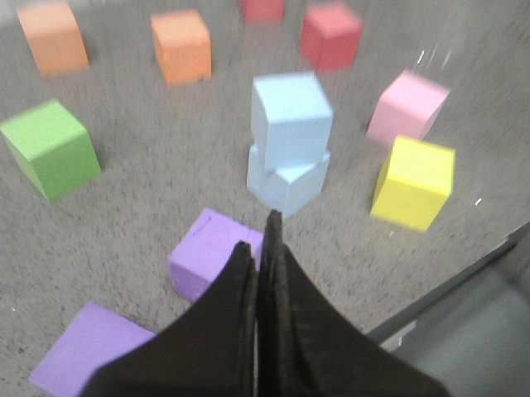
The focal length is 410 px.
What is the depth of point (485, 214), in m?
0.446
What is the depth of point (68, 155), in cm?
40.0
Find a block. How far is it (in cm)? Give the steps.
Location: (50, 145)
Edge pixels: (31, 108), (74, 188)
Size in pixels = √((74 - 31)² + (188 - 108)²) = 91 px
Real size ≈ 8.9 cm
Distance from the camera = focal length × real size / size in pixels = 410 × 8.9 / 91 = 40.1 cm
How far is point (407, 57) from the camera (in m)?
0.645
